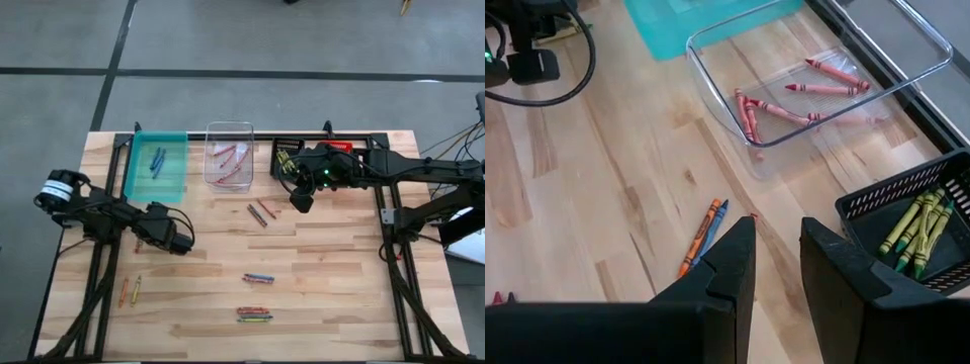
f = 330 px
The distance from the blue crayon near 715,225 to the black bin near 963,234 is 262 mm.
The depth at the blue crayon near 715,225 is 349 mm.
The image puts the black bin near 963,234 at a depth of 325 mm.
Relative to the camera, the spot at 761,37 sits at a depth of 464 mm.
Of the spot at 741,234 and the spot at 894,225, the one with the larger depth is the spot at 894,225.
Depth-wise, of the spot at 623,25 and the spot at 563,153, the nearer is the spot at 563,153.
The nearer to the camera, of the spot at 840,318 and the spot at 779,228, is the spot at 840,318.
distance from the spot at 894,225 to the spot at 779,228 is roughly 122 mm
